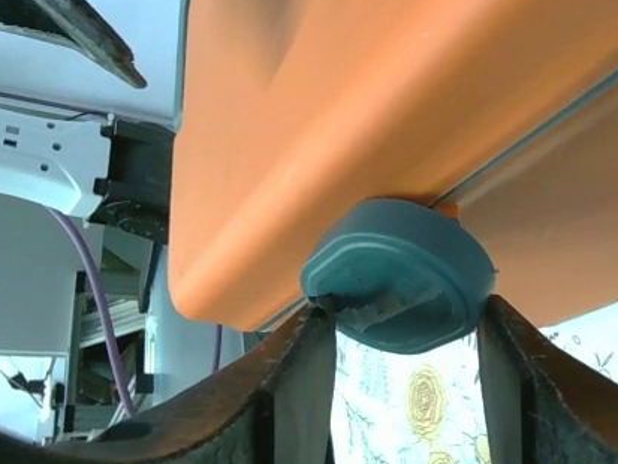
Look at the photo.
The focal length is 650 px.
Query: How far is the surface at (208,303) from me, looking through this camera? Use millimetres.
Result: Roughly 189 millimetres from the viewpoint.
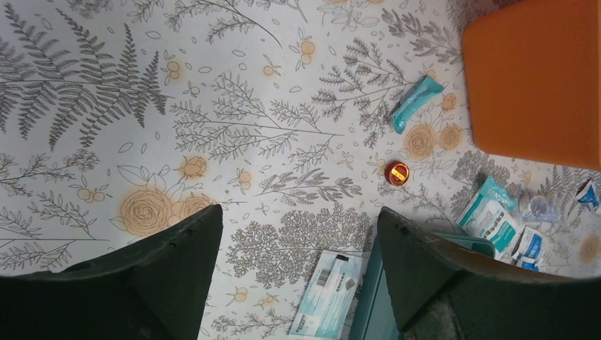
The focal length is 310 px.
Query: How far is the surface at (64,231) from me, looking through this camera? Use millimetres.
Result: Roughly 245 millimetres from the viewpoint.
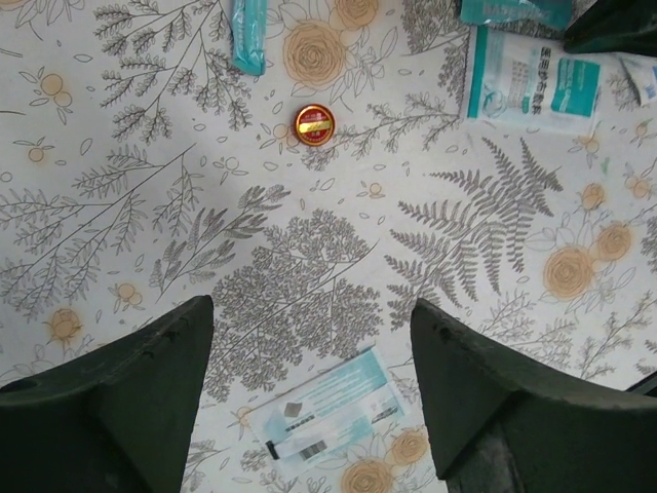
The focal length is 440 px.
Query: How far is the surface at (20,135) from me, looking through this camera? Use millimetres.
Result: Roughly 256 millimetres from the viewpoint.
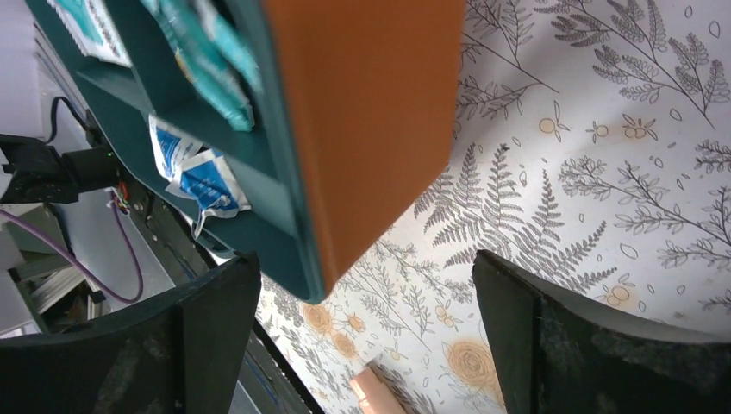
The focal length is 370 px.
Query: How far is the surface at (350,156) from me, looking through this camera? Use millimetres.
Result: Roughly 143 millimetres from the viewpoint.
